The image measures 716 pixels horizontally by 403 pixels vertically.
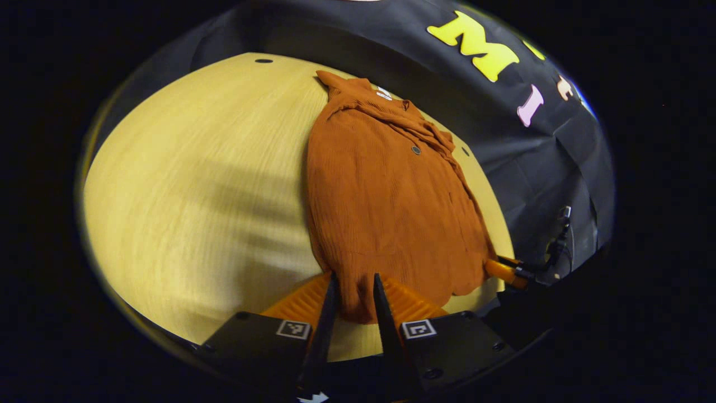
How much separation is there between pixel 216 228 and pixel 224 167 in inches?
2.62

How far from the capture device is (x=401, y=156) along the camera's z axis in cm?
28.2

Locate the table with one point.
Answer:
[184,184]

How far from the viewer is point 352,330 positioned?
12.1 cm

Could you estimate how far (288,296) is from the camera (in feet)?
0.31

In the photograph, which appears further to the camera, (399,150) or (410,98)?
(410,98)

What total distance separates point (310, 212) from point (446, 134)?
534 mm

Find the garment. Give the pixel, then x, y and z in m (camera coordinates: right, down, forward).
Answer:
[386,196], at (0.035, -0.012, 0.214)

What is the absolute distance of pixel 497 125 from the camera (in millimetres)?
576

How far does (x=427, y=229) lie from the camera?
0.23 meters

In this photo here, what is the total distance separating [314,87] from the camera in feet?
0.94

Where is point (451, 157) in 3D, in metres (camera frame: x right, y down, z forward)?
(0.259, -0.148, 0.430)

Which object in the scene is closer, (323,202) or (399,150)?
(323,202)

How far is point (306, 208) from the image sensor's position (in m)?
0.16

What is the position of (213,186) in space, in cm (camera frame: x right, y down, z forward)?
(-12.4, -1.8, 11.7)

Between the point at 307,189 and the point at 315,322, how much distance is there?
5.16 inches

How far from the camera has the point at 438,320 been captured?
6.3cm

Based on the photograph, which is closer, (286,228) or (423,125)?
(286,228)

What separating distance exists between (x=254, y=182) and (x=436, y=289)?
24.1cm
